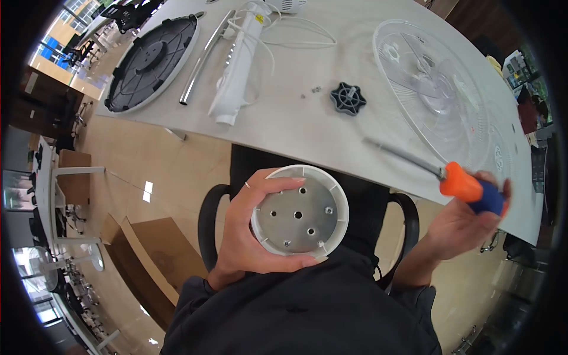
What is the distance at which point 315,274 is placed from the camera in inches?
11.87

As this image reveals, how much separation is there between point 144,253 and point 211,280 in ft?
2.008

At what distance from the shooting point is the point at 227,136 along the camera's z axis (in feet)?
1.175

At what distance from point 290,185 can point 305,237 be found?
0.192 feet

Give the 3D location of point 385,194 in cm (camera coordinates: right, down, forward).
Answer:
(31.2, 4.7, 48.1)

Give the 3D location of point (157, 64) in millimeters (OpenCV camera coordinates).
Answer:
(-389, -358, 380)

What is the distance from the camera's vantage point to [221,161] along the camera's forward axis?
117.5 cm

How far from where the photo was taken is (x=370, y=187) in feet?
1.456

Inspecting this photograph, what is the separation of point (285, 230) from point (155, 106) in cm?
48.2

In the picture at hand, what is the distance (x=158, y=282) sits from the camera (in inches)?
23.75

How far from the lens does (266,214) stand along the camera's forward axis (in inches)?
7.71

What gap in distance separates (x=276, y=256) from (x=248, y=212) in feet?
0.177

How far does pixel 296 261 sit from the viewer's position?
0.165 m

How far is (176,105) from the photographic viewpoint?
0.377 metres

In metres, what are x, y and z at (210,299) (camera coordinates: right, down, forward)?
(-0.113, 0.191, 0.225)

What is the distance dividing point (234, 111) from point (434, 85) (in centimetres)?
48.3

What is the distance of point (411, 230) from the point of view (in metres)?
0.404
